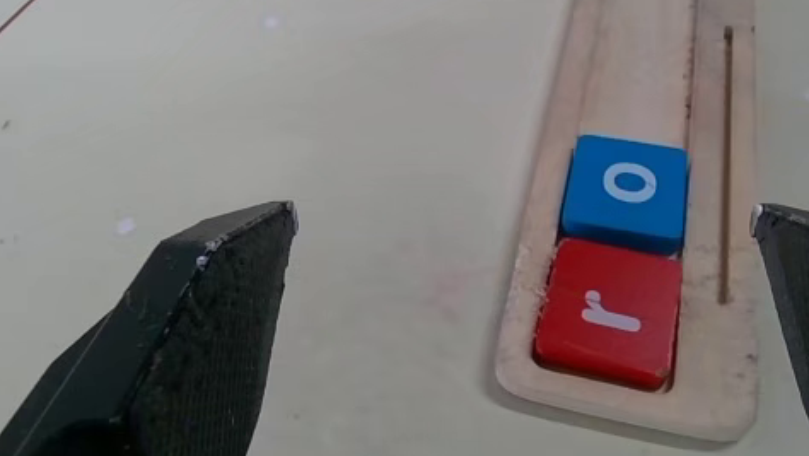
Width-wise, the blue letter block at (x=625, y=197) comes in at 31 millimetres.
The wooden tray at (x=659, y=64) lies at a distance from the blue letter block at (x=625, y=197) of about 63 millimetres.
